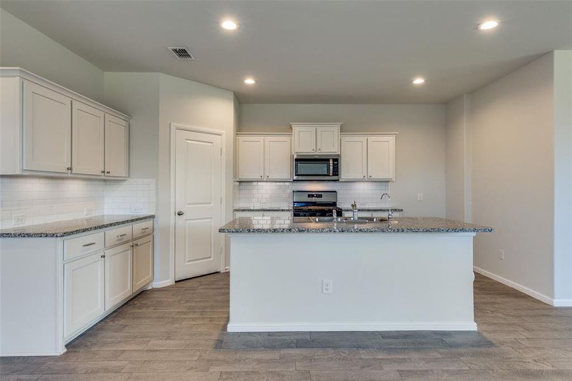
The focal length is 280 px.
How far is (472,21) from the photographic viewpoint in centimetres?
252

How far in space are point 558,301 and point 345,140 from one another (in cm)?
335

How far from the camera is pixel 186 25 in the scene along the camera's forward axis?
2.60 m

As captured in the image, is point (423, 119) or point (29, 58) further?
point (423, 119)

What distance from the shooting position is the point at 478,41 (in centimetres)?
288

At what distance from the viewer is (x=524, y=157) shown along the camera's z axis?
3461 millimetres

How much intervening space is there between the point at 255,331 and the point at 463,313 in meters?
1.87

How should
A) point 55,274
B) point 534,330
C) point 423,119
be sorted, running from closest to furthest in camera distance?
1. point 55,274
2. point 534,330
3. point 423,119

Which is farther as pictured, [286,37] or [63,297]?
[286,37]

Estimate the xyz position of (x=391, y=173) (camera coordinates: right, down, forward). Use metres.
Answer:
(1.83, -0.29, 4.88)

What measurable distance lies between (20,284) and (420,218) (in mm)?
3618

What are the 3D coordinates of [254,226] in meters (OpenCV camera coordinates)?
(-0.27, 0.32, 2.48)

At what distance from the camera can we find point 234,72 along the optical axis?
3668 millimetres

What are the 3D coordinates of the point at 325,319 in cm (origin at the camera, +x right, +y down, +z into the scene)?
(36, 115, 251)

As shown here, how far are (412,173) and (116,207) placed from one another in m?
4.84

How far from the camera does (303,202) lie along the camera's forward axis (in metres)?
5.01

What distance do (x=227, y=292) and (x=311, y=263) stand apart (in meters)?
1.46

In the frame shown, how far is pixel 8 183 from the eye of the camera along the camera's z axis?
2.41 metres

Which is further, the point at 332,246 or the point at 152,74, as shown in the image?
the point at 152,74

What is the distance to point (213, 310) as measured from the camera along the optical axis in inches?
116

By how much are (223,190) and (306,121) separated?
201 centimetres

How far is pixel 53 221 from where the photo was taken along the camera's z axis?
2820 millimetres

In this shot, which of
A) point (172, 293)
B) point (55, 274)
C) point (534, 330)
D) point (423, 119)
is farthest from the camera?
point (423, 119)
